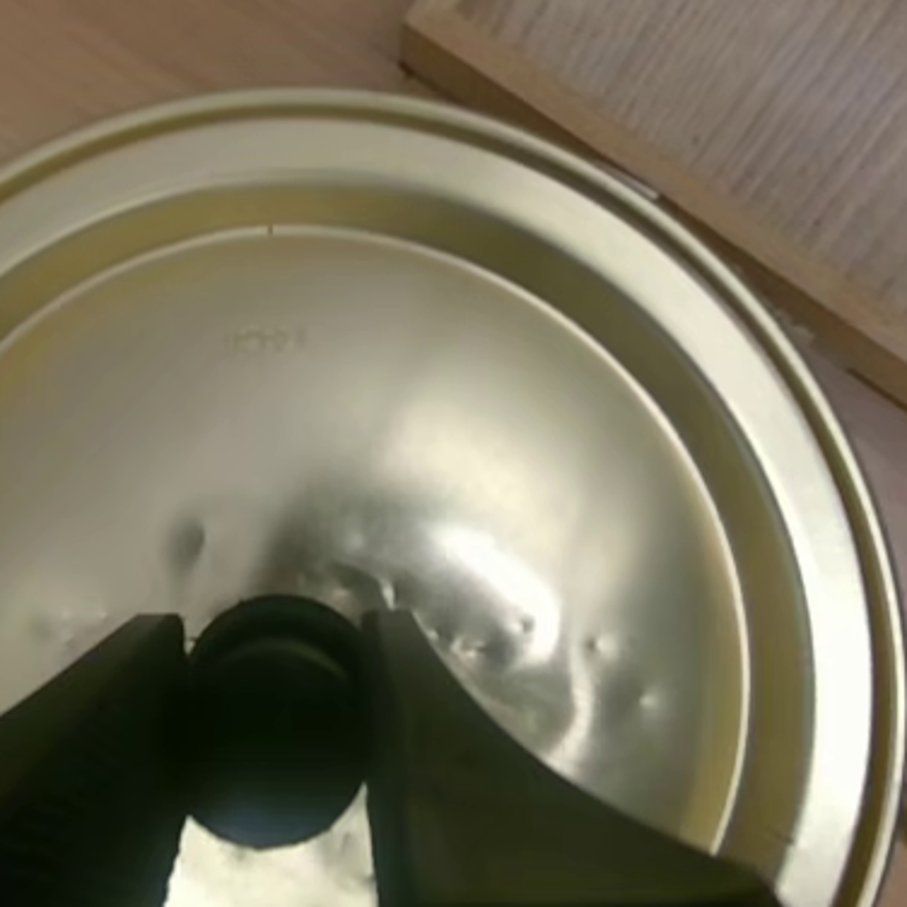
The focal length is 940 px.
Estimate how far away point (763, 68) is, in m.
0.214
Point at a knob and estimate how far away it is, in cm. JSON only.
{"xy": [268, 741], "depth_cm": 11.2}
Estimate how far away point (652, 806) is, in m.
0.142
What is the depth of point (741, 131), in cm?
21.5
